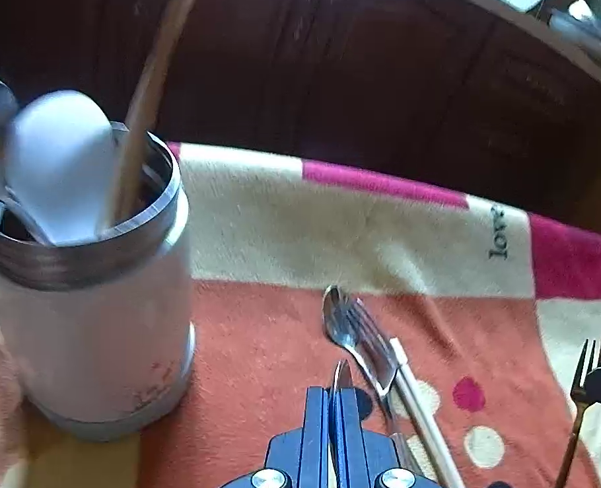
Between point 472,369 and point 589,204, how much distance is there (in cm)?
108.3

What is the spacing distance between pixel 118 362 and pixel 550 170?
52.34 inches

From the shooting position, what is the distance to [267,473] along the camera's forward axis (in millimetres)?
75

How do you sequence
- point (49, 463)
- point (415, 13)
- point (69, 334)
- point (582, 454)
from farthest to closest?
point (415, 13) → point (582, 454) → point (49, 463) → point (69, 334)

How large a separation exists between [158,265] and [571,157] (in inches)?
52.83

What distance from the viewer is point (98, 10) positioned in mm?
714

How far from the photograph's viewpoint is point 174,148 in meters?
0.292

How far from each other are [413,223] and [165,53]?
0.795 feet

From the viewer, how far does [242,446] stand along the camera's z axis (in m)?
0.199

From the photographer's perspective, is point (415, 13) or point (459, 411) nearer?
point (459, 411)

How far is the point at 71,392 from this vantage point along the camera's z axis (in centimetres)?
14.9

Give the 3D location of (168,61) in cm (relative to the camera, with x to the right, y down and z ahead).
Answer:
(-5.7, -8.0, 15.7)

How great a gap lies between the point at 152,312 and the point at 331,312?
0.497 feet

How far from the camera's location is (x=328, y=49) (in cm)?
86.2

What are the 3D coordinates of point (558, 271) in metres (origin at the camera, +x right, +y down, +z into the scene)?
(0.277, 0.021, 0.376)

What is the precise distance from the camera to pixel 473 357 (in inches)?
11.38

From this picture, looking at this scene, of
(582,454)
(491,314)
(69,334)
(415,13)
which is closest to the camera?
(69,334)

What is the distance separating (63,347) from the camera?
5.13 inches

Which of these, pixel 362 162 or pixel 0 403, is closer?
pixel 0 403

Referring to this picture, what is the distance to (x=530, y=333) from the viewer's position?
330 millimetres

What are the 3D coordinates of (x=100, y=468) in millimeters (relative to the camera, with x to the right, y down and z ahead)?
(-105, 109, 166)

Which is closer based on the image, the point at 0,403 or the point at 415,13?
the point at 0,403

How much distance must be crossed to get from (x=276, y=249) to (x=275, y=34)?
0.715m
